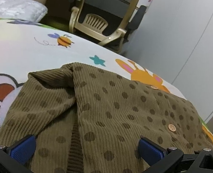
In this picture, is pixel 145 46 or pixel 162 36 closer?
pixel 162 36

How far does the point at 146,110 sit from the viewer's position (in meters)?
0.216

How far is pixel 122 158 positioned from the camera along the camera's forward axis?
0.127m

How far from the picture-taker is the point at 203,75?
82.3cm

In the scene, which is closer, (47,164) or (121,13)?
(47,164)

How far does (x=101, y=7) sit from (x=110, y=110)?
127.7cm

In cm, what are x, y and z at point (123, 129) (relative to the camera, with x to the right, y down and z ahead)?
(1.7, 4.2, 15.5)

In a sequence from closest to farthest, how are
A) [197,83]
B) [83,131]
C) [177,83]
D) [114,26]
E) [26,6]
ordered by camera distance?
1. [83,131]
2. [26,6]
3. [197,83]
4. [177,83]
5. [114,26]

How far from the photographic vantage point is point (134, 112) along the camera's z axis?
20.0 cm

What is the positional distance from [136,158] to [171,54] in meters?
1.102

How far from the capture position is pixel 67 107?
0.177 metres

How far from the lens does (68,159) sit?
127 millimetres

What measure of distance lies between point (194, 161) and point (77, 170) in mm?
91

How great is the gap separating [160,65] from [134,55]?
391 millimetres

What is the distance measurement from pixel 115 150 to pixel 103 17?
1.213 metres

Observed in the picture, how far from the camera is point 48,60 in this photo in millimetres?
284

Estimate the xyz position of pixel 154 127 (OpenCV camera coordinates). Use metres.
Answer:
(0.061, 0.051, 0.192)

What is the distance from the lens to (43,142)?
12.9cm

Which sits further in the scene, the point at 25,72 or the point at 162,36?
the point at 162,36

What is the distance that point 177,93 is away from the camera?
1.665ft

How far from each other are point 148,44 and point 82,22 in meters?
0.587

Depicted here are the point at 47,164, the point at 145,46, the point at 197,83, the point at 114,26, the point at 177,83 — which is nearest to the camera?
the point at 47,164

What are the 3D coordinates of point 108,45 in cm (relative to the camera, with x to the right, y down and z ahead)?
(1.6, -31.3, 121.9)
